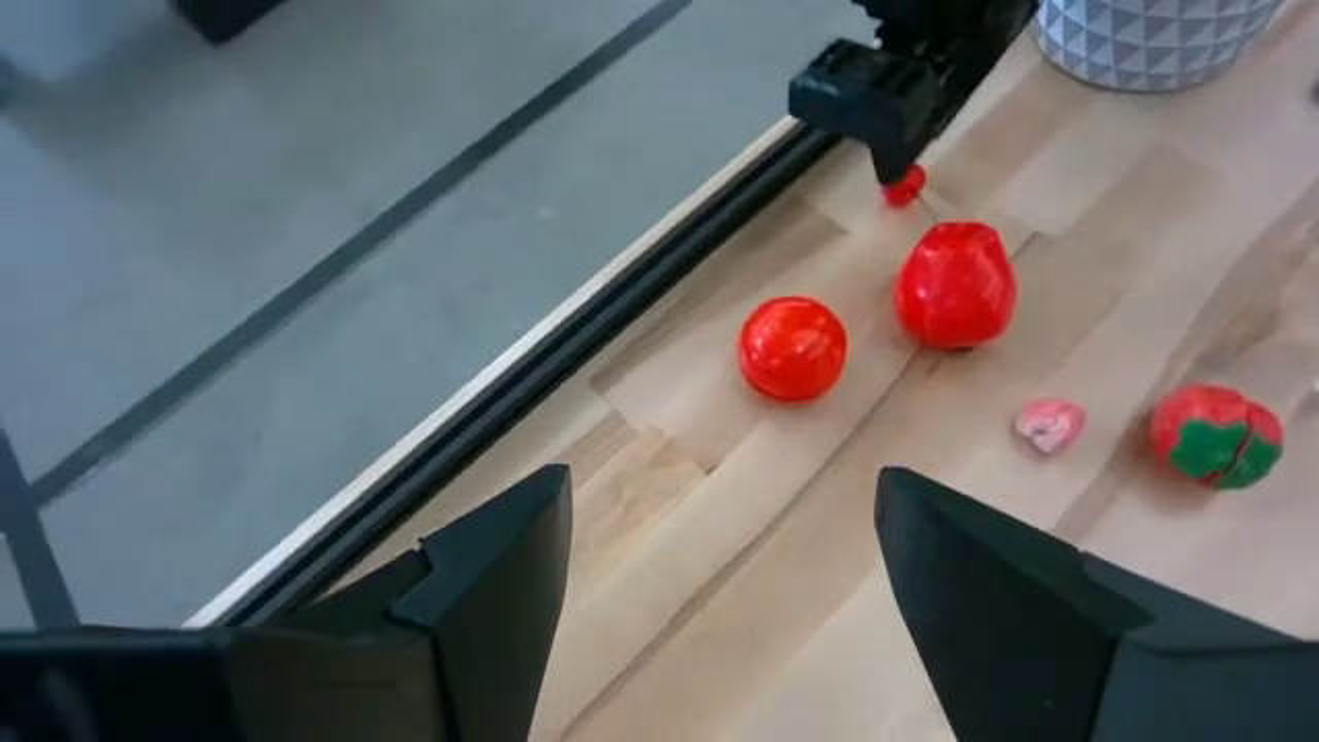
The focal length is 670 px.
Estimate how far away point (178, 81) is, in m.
2.003
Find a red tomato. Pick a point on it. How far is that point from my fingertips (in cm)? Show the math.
Where the fingertips would meet: at (726, 495), depth ≈ 11.0 cm
Red tomato: at (955, 289), depth ≈ 31.6 cm
Ahead = object depth - fingertip depth = 31.6 - 11.0 = 20.6 cm
Right of the fingertips ≈ 12.8 cm
Down from the fingertips ≈ -6.1 cm
Total distance = sqrt(ahead^2 + right^2 + down^2) = sqrt(20.6^2 + 12.8^2 + (-6.1)^2) = 25.0 cm
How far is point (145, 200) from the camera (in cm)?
179.0
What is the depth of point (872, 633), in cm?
29.8
